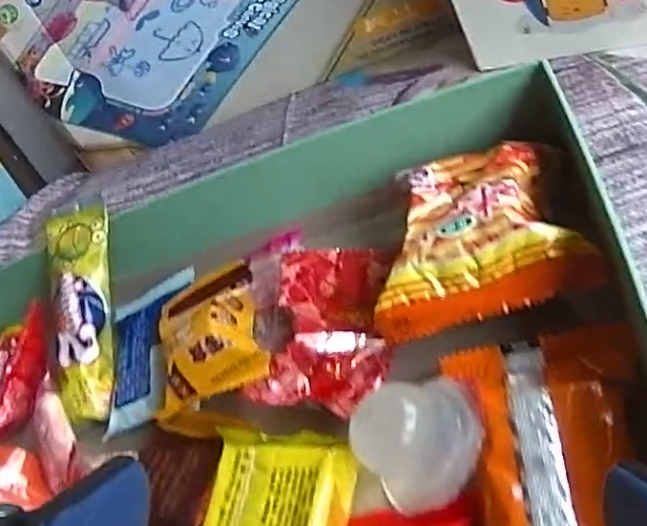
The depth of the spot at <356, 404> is 261 millimeters.
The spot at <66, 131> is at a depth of 510 millimeters.
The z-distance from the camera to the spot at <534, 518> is 198 millimeters.
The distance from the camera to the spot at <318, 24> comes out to 451 millimeters.
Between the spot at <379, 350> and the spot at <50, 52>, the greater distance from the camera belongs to the spot at <50, 52>.
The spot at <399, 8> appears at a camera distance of 441 millimeters.
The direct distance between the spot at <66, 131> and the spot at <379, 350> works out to 346 millimeters.
